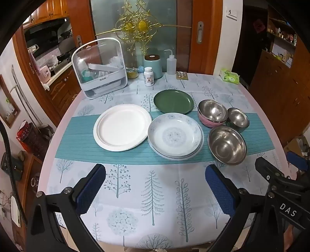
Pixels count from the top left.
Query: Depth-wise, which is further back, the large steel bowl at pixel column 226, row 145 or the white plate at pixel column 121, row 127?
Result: The farther one is the white plate.
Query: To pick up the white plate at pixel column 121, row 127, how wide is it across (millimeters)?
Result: Something like 231 millimetres.
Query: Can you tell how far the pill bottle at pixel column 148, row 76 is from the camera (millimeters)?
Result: It's about 572 millimetres away.
